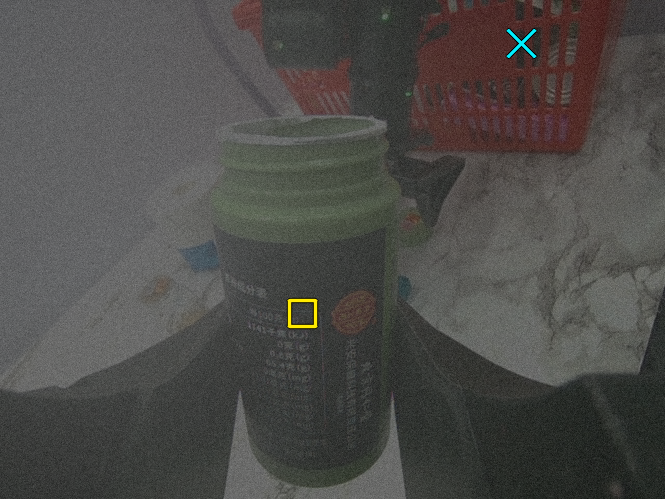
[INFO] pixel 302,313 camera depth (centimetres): 9.7
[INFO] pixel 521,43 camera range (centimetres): 40.4
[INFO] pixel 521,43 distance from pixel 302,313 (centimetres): 42.8
